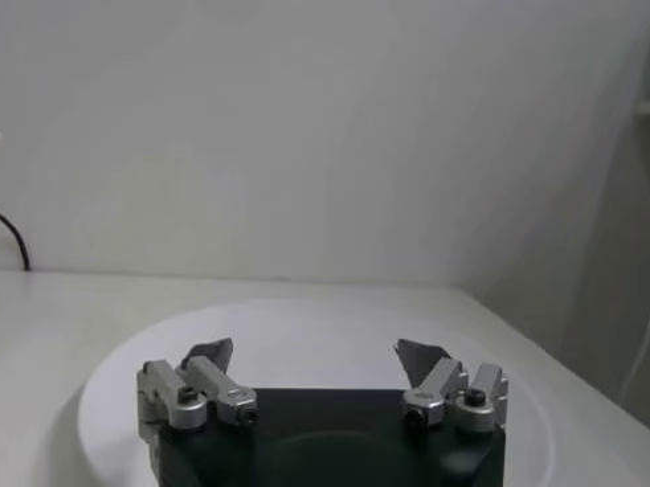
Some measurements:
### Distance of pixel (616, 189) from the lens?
663mm

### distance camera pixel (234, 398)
141mm

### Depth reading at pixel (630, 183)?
663mm

